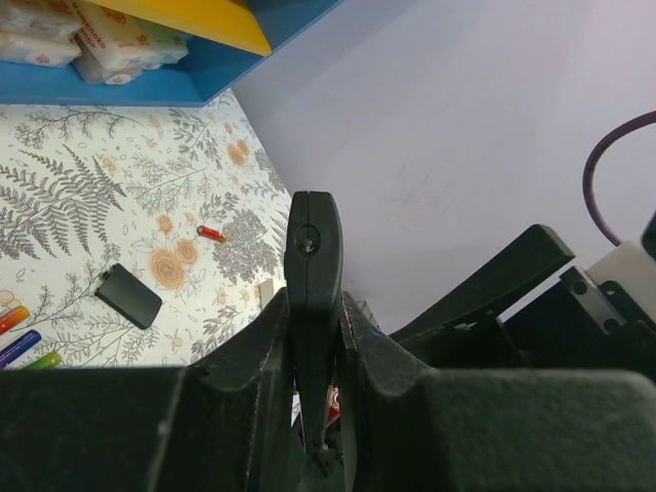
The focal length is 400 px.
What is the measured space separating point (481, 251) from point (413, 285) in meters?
0.142

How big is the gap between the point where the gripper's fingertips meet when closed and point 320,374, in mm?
47

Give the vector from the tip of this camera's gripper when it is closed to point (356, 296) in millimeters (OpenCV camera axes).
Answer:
(76, 79, 684)

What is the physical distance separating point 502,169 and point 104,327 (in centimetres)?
63.3

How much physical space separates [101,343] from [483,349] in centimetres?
28.5

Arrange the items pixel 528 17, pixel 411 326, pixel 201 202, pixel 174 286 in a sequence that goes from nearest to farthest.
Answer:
pixel 411 326
pixel 174 286
pixel 201 202
pixel 528 17

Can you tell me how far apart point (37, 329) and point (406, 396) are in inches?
12.90

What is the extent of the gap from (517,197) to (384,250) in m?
0.251

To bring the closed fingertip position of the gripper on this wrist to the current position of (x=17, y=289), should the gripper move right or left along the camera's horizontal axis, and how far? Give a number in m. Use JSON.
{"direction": "left", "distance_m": 0.215}

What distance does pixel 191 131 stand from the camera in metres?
0.558

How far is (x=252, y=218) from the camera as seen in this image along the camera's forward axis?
0.603 meters

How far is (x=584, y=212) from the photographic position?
0.661 meters

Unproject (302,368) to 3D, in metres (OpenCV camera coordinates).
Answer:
(-0.004, 0.031, 0.104)

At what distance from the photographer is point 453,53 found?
651 millimetres

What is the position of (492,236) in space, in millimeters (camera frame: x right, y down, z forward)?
(309, -24, 717)

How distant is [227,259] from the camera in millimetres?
509

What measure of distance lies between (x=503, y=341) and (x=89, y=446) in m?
0.202

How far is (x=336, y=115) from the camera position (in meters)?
0.736

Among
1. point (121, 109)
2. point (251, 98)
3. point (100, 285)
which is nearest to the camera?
point (100, 285)

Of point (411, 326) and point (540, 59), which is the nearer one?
point (411, 326)

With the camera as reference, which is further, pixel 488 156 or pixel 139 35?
pixel 488 156

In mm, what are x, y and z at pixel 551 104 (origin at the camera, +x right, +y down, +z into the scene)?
(367, -230, 629)

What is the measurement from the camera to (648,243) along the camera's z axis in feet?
0.567

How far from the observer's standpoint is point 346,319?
10.9 centimetres

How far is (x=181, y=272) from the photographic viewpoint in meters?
0.433

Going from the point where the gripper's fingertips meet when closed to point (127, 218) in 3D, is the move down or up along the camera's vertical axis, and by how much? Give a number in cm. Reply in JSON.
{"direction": "up", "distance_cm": 4.9}

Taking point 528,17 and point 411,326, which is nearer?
point 411,326
